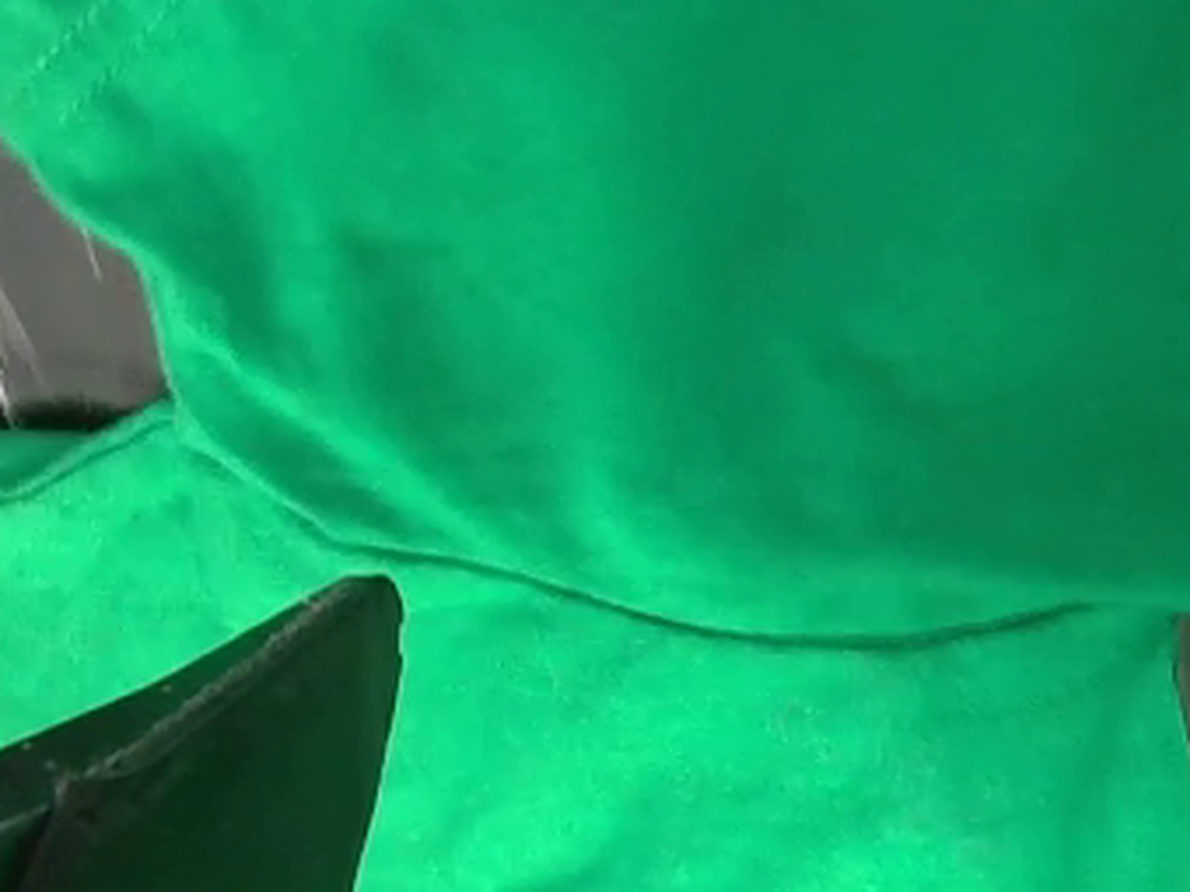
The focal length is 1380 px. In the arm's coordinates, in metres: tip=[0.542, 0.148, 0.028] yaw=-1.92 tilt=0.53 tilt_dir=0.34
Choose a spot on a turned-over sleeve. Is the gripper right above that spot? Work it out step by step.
Turned-over sleeve: pixel (999, 103)
Going straight down, the gripper lands at: (800, 588)
Gap right in the picture: about 0.017 m
Gap up in the picture: about 0.054 m
Picture right, in the arm's axes = (cos(yaw), sin(yaw)) = (cos(-1.92), sin(-1.92)) = (-0.342, -0.940)
Picture up, in the arm's axes = (-sin(yaw), cos(yaw)) = (0.940, -0.342)
Move = gap right * picture right + gap up * picture up = 0.017 * (-0.342, -0.940) + 0.054 * (0.940, -0.342) = (0.045, -0.034) m
Goal = tip + move = (0.542, 0.148) + (0.045, -0.034) = (0.587, 0.114) m
Distance to move = sqrt(0.045^2 + (-0.034)^2) = 0.056 m
Lined up (within 0.02 m)? 0.056 >= 0.02, so no
